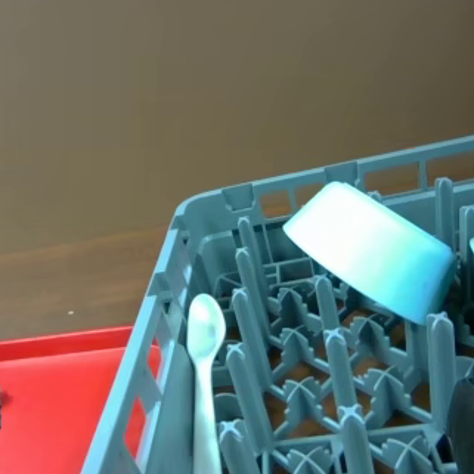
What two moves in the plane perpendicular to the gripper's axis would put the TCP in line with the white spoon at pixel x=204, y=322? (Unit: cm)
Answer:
1.4 left, 13.5 down
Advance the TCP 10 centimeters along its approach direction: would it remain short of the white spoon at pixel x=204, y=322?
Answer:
Yes.
